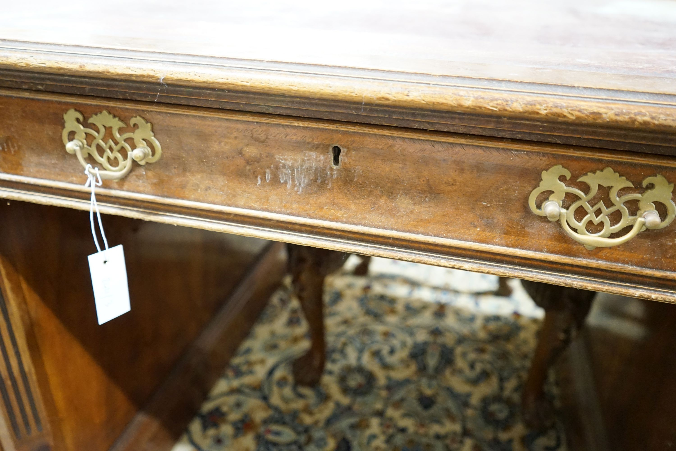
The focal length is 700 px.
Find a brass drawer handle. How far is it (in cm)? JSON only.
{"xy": [110, 145], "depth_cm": 58.3}
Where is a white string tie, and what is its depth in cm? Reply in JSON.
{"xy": [94, 205], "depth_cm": 60.8}
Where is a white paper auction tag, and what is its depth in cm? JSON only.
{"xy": [109, 283], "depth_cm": 61.8}
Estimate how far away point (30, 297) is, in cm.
70.7
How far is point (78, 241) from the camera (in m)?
0.758
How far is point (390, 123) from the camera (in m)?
0.518
